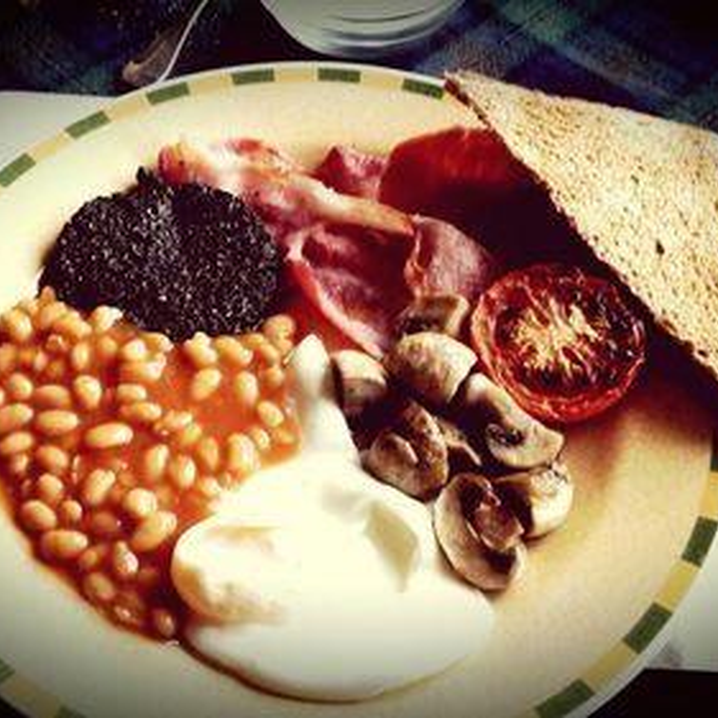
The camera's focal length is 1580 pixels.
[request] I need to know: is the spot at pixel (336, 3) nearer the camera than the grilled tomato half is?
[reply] no
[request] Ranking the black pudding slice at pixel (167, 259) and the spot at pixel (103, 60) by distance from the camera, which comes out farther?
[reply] spot at pixel (103, 60)
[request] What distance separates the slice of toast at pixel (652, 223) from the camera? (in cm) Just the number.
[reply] 48.3
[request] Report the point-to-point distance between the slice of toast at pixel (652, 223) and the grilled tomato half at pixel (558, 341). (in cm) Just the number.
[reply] 6.1
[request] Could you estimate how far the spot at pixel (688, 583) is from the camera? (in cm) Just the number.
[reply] 42.0
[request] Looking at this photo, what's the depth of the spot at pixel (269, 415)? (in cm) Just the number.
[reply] 43.8
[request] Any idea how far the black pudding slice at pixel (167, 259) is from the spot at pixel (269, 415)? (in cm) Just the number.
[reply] 6.2
